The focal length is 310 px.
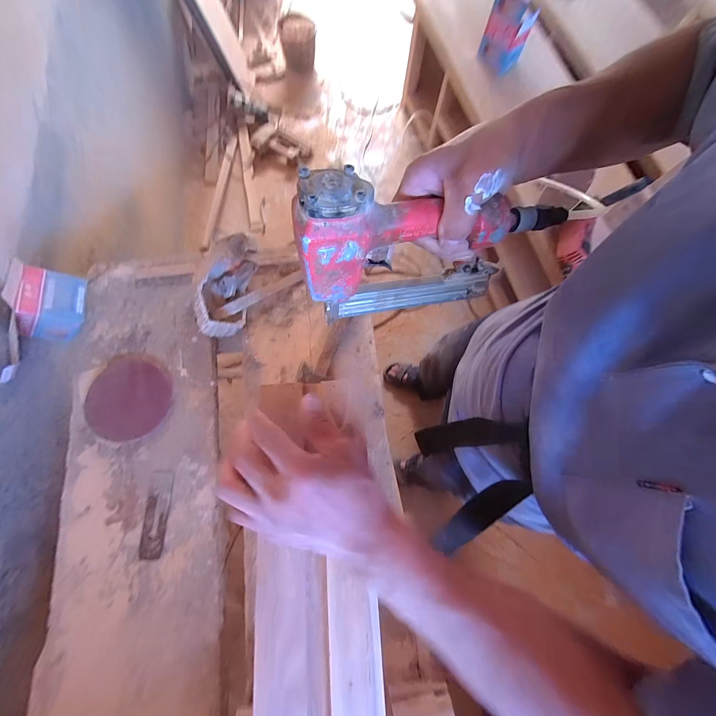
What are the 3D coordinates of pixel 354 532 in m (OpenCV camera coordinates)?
(-0.003, 0.136, 0.241)

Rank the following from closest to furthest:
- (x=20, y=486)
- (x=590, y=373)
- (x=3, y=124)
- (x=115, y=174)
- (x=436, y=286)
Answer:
(x=590, y=373) → (x=436, y=286) → (x=20, y=486) → (x=3, y=124) → (x=115, y=174)

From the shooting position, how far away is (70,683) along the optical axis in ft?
1.785

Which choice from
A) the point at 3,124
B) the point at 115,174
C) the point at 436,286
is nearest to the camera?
the point at 436,286

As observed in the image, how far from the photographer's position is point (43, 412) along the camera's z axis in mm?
737

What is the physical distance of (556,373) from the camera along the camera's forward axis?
0.253 meters

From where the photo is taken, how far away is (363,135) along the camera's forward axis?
1791mm

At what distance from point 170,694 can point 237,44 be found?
104.57 inches

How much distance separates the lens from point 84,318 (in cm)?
69.1

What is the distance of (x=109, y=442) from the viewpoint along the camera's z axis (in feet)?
2.125

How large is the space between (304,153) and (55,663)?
205.7 centimetres

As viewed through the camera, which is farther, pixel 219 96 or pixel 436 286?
pixel 219 96

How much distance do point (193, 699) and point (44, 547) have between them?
0.477 metres

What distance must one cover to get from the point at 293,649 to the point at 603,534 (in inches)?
11.21

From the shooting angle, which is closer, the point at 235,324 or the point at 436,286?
the point at 436,286

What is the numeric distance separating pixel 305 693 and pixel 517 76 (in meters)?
1.968

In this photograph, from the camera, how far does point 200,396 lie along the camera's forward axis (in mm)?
681

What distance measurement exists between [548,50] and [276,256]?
60.11 inches

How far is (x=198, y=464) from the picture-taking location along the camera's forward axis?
2.133 ft

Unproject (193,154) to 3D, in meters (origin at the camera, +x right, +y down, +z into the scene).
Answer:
(-0.877, -1.085, 1.649)

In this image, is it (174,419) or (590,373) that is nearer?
(590,373)

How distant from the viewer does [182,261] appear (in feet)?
2.495

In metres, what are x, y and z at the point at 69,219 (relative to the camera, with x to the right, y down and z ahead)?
(-0.852, -0.408, 0.914)
